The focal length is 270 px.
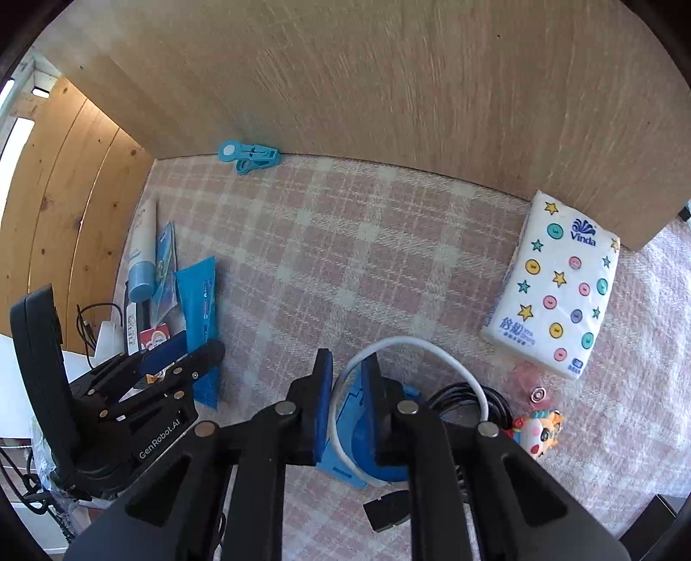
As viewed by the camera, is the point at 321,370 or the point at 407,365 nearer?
the point at 321,370

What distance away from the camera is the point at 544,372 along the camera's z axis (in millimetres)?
96

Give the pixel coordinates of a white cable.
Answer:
(432, 350)

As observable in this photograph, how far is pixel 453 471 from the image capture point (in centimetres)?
4.8

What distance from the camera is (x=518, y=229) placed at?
109 millimetres

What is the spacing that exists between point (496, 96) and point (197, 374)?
195mm

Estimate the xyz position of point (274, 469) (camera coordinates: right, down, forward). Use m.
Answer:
(-0.017, 0.043, 0.050)

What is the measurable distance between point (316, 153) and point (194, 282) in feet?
0.412

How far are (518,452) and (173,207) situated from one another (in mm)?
323

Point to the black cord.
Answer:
(497, 397)

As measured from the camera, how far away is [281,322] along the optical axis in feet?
0.508

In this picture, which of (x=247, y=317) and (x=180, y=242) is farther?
(x=180, y=242)

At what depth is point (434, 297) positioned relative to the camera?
12.2 centimetres

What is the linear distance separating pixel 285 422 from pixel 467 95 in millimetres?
128

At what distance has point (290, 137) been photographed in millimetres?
147

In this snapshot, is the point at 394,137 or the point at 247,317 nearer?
the point at 394,137

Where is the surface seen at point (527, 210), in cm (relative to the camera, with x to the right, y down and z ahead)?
(9.1, -3.8, 10.7)

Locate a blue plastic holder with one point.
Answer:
(372, 440)

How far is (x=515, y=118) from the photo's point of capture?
0.069 meters

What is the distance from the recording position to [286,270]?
15.8cm
